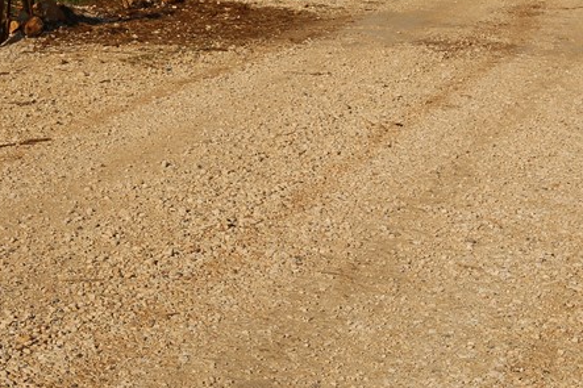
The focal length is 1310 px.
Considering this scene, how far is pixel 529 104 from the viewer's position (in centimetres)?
1024

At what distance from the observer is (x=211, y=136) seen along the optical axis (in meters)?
9.04

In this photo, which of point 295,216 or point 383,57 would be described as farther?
point 383,57

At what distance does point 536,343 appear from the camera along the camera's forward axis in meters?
5.74

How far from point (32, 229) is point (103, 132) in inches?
83.2

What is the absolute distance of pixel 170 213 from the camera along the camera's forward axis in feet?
24.2

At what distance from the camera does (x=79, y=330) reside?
5767mm

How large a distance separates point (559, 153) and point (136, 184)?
291 centimetres

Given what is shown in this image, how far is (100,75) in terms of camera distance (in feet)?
35.7

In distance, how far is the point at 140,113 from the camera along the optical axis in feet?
31.6

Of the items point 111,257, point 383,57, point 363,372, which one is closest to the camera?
point 363,372

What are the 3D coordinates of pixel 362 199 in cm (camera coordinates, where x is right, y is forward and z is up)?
(42, 773, -3)

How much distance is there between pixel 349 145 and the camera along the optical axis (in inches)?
351

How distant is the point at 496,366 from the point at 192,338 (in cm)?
131

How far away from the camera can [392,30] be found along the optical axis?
13.6 meters

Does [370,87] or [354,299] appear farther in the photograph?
[370,87]

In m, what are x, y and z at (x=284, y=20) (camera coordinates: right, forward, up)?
(-0.07, 14.14, 1.89)

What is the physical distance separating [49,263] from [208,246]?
0.84 meters

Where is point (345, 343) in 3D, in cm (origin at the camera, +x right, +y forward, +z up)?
(23, 570, -65)

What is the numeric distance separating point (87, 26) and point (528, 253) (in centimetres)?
725

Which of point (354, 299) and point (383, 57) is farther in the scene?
point (383, 57)

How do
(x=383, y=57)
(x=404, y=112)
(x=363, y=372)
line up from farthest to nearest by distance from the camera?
(x=383, y=57)
(x=404, y=112)
(x=363, y=372)

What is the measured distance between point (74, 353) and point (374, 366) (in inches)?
49.5
